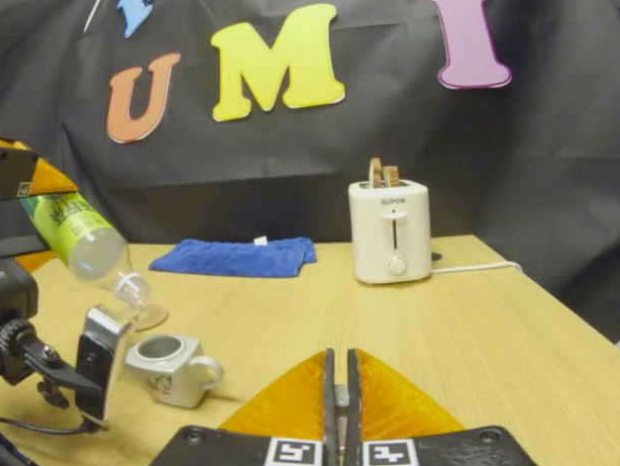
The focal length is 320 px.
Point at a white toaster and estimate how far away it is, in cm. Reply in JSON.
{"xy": [391, 231], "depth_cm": 47.6}
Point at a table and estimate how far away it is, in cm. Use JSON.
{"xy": [505, 366], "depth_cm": 23.9}
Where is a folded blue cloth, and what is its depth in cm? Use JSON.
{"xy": [232, 256], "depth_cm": 64.8}
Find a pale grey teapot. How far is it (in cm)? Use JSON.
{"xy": [171, 366], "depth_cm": 19.2}
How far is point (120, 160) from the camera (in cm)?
83.2
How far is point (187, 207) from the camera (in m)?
0.81
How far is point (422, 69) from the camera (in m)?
0.61
